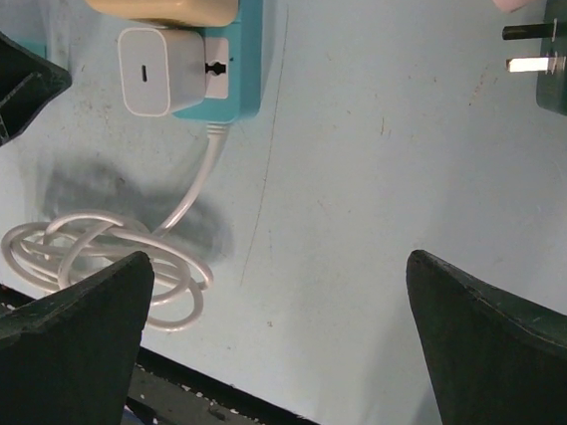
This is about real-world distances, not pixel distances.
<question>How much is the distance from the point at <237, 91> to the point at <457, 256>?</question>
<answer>0.165 m.</answer>
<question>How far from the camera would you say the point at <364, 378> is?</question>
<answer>0.310 m.</answer>
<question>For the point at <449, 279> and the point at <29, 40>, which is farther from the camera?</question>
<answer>The point at <29, 40>.</answer>
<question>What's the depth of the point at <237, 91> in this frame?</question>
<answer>0.244 m.</answer>
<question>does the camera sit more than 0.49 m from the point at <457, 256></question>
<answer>No.</answer>
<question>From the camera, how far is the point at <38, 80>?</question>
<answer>0.277 m.</answer>
